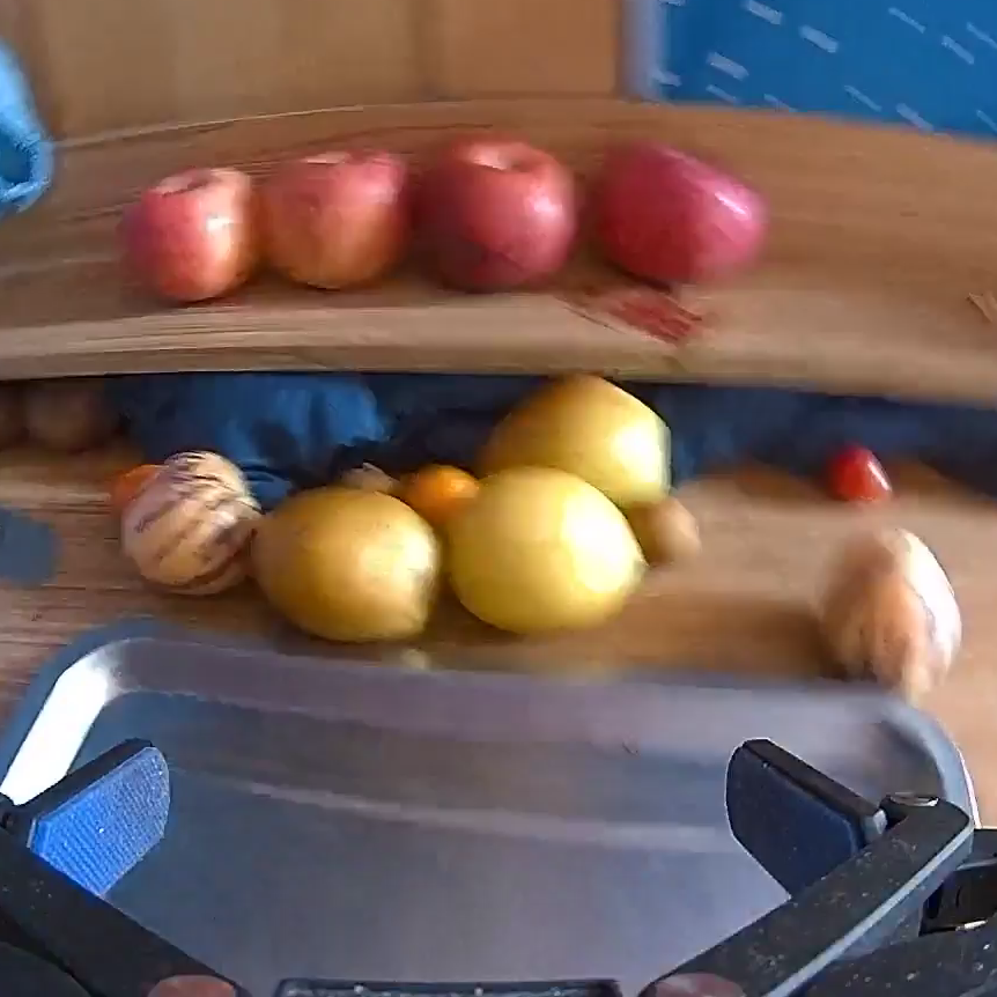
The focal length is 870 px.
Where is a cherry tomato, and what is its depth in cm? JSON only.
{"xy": [857, 474], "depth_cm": 33.8}
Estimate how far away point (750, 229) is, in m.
0.332
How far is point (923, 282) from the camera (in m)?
0.351
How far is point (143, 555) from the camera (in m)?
0.314
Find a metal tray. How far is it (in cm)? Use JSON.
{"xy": [438, 784], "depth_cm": 25.9}
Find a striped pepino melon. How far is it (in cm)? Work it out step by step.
Position in the image: (190, 524)
Endpoints: (168, 458), (212, 594)
Span in pixels = √((212 - 168)² + (594 - 458)²) = 143 px
True span ≈ 5.5 cm
Distance = focal length × true span / span in pixels = 870 × 5.5 / 143 = 33.5 cm
